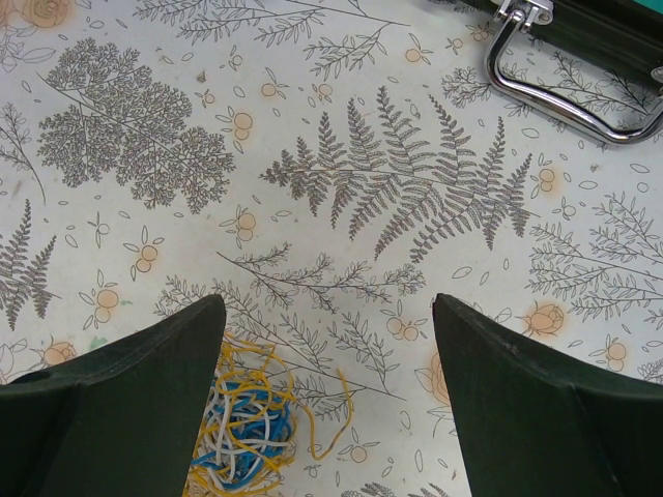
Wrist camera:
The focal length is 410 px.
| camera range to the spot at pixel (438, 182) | 23.7 centimetres. |
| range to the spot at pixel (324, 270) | 23.6 centimetres. |
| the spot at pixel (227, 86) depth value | 24.2 centimetres. |
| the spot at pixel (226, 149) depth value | 24.0 centimetres. |
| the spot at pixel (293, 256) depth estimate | 23.7 centimetres. |
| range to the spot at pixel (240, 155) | 24.0 centimetres. |
